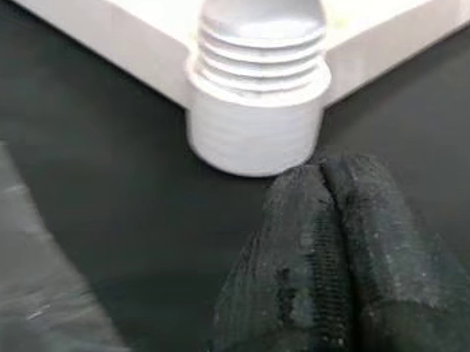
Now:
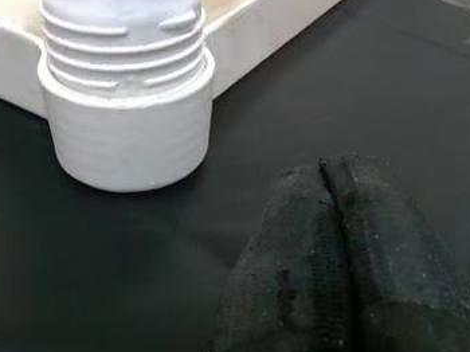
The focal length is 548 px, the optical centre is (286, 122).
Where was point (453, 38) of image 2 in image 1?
out of view
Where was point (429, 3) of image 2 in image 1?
out of view
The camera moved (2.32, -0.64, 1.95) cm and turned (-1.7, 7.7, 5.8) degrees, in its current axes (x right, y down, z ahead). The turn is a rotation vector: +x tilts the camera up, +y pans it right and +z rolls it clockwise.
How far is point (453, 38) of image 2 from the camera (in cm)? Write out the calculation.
Match in image 1: out of view, so can't triangulate
Estimated depth ≈ 38.2 cm
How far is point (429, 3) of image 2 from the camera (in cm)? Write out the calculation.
Match in image 1: out of view, so can't triangulate
Estimated depth ≈ 43.3 cm
